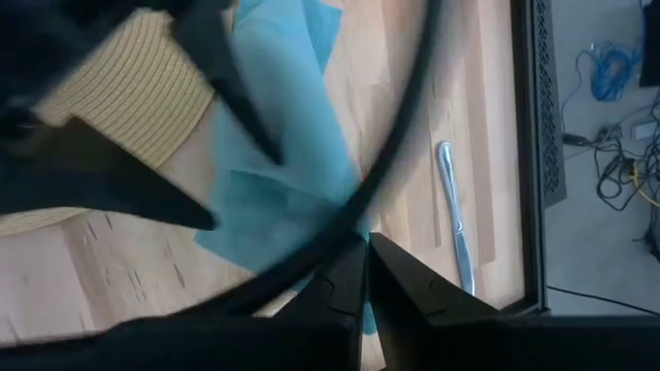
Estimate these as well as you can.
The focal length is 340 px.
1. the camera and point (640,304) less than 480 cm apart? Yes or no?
yes
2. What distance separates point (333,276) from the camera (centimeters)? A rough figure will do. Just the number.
7
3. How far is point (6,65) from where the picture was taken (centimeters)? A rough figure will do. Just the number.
10
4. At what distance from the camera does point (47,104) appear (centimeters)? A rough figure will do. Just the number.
24
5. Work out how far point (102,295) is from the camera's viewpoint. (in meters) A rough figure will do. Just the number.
0.27
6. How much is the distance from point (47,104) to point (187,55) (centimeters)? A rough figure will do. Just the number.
20
